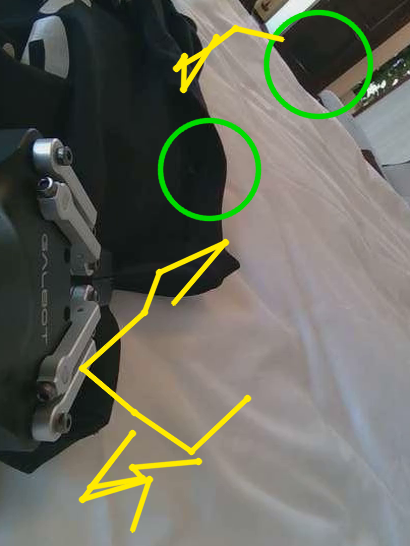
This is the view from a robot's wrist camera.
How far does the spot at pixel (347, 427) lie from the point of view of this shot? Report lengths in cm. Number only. 33.0
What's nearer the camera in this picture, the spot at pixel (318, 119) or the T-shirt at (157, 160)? T-shirt at (157, 160)
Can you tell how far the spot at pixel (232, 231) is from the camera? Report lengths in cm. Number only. 32.1
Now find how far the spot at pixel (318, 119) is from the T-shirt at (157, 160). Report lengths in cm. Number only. 66.1
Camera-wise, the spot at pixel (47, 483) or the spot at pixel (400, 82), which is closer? spot at pixel (47, 483)
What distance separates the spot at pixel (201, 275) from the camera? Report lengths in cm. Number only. 23.8
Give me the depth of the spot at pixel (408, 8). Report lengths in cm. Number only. 410.6
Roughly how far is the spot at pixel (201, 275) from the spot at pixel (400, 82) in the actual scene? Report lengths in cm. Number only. 465.1
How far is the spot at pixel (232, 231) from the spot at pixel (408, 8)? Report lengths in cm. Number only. 515.5
